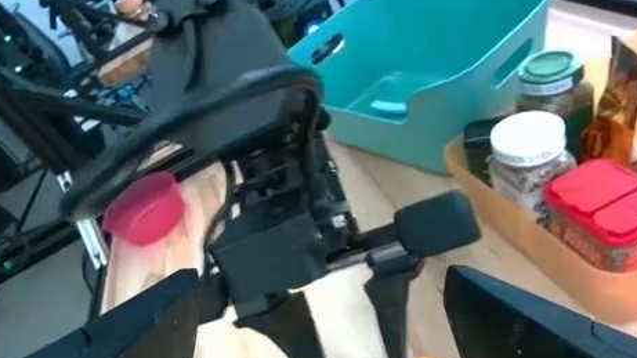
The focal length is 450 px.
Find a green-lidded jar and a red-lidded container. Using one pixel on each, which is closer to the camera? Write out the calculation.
Green-lidded jar: at (557, 89), depth ≈ 33.1 cm
Red-lidded container: at (615, 213), depth ≈ 25.9 cm
Comparison: 25.9 < 33.1
Closer: red-lidded container
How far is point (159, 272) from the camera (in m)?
0.569
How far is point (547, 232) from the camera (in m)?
0.292
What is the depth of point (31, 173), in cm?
380.4
